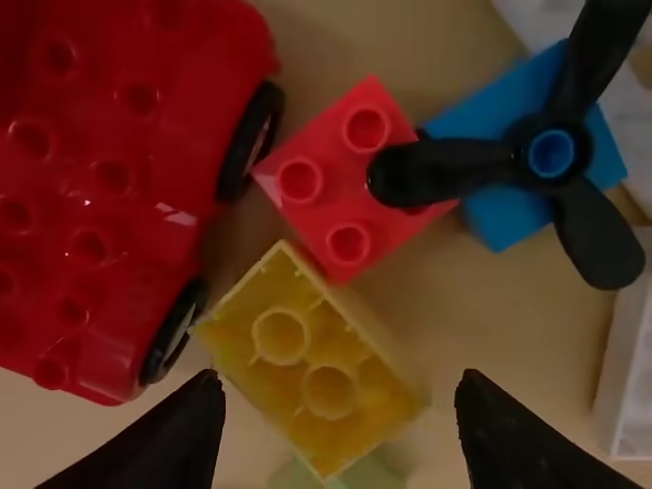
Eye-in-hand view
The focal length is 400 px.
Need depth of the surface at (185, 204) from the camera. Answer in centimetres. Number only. 8.3
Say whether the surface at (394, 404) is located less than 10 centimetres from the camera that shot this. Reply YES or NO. YES
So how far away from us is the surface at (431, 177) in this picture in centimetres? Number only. 7.7
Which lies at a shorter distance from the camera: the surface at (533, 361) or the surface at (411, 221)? surface at (411, 221)
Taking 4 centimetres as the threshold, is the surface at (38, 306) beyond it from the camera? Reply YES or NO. YES
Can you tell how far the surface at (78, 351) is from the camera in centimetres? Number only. 8.7
